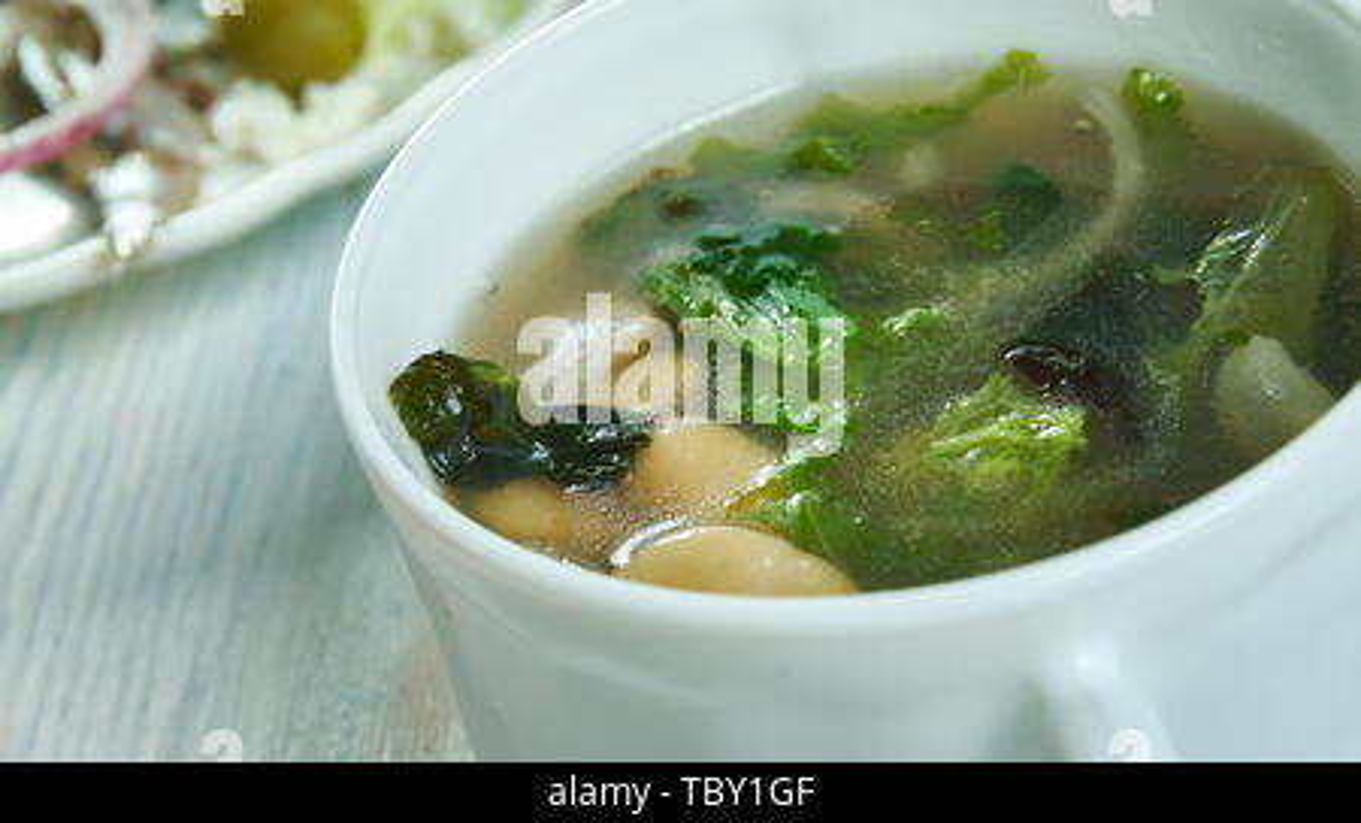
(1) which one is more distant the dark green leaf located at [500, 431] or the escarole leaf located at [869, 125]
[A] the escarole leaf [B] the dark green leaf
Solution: A
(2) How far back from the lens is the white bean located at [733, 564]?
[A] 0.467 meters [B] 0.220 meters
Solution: B
